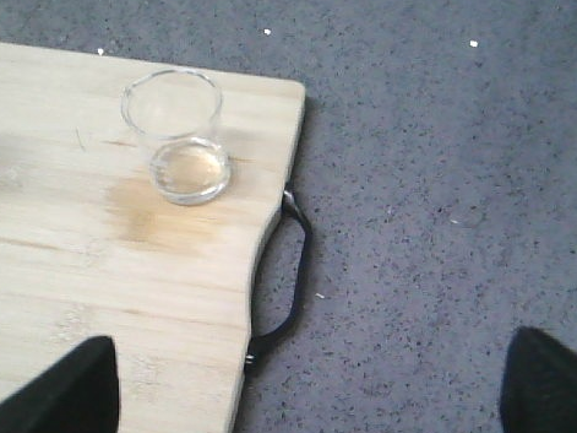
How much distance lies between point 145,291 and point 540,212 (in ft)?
0.75

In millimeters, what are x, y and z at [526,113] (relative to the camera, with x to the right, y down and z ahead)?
(159, -69, 394)

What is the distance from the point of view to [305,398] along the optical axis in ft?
0.96

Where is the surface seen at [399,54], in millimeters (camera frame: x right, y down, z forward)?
(80, -116, 428)

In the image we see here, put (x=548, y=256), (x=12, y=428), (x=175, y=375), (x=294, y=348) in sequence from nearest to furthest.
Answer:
(x=12, y=428)
(x=175, y=375)
(x=294, y=348)
(x=548, y=256)

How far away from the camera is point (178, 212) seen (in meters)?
0.33

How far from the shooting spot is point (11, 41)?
1.446 feet

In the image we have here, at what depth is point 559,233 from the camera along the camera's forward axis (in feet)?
1.12

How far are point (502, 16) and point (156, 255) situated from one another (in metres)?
0.32

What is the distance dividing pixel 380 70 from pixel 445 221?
5.13 inches

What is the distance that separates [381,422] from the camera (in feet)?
0.93

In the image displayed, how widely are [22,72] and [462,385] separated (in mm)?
326

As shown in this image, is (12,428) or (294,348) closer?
(12,428)

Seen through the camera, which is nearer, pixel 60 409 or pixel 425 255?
pixel 60 409

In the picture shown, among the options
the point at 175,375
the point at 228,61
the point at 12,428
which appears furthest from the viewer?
the point at 228,61

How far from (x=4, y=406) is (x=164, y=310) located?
212 mm

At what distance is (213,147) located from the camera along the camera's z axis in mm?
341

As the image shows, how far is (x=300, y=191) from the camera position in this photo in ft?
1.19

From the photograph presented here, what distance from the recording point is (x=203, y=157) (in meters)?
0.34

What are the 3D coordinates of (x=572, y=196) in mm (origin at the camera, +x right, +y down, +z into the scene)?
(171, -12, 355)

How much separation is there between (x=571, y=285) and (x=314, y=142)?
173 millimetres

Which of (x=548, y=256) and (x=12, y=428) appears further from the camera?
(x=548, y=256)

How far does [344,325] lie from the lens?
31.2 cm
